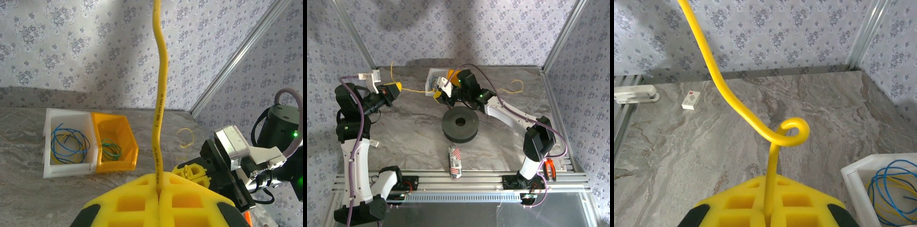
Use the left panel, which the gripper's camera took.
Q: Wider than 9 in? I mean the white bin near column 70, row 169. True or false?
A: false
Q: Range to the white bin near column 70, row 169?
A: 452 mm
